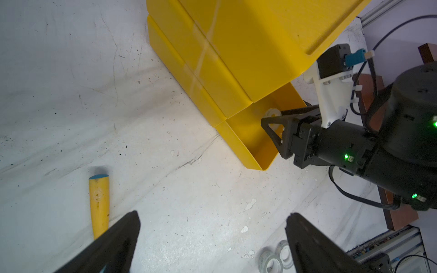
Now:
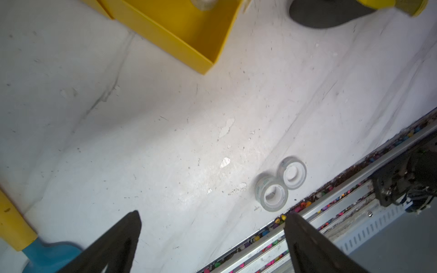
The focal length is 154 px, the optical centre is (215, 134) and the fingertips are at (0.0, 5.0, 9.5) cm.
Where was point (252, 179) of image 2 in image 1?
[258, 249]
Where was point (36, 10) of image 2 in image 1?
[180, 111]
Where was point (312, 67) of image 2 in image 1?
[303, 183]
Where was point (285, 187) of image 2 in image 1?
[281, 264]
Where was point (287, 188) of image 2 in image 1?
[282, 266]
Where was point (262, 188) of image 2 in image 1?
[266, 259]
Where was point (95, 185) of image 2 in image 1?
[161, 217]
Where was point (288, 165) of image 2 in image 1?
[284, 246]
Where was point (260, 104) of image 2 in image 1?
[272, 196]
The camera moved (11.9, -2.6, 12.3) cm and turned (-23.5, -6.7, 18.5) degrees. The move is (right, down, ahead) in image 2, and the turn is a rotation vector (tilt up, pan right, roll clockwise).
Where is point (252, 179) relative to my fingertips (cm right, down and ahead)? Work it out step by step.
Match in image 1: (258, 249)
Lens distortion: small
Corrected for the turn = (258, 249) rotated by (23.5, 6.7, -18.5) degrees = (290, 155)
Parallax in x = 290 - 252 = 38 px
Pixels from centre = 290 - 215 = 75 px
Depth = (focal length * move right - pixels from centre * move ahead) / parallax = (154 * 11.9 - 75 * 12.3) / 38 = (1832.6 - 922.5) / 38 = 910.1 / 38 = 23.9 cm
Right of the camera ≈ 5.8 cm
Down from the camera ≈ 6.5 cm
From the fingertips = (right, down, depth) - fingertips = (5.8, 6.5, 23.9) - (0.0, 5.0, 9.5) = (5.8, 1.5, 14.4) cm
Is that point where the fingertips would close? no
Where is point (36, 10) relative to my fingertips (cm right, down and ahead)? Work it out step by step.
Match in image 1: (180, 111)
Lens distortion: small
Corrected for the turn = (180, 111) rotated by (23.5, 6.7, -18.5) degrees = (178, 52)
Parallax in x = 178 - 36 = 142 px
Pixels from centre = 178 - 215 = -37 px
Depth = (focal length * move right - pixels from centre * move ahead) / parallax = (154 * 11.9 - (-37) * 12.3) / 142 = (1832.6 - (-455.1)) / 142 = 2287.7 / 142 = 16.1 cm
Right of the camera ≈ -18.8 cm
Down from the camera ≈ -12.2 cm
From the fingertips = (right, down, depth) - fingertips = (-18.8, -12.2, 16.1) - (0.0, 5.0, 9.5) = (-18.8, -17.2, 6.6) cm
Is that point where the fingertips would close? no
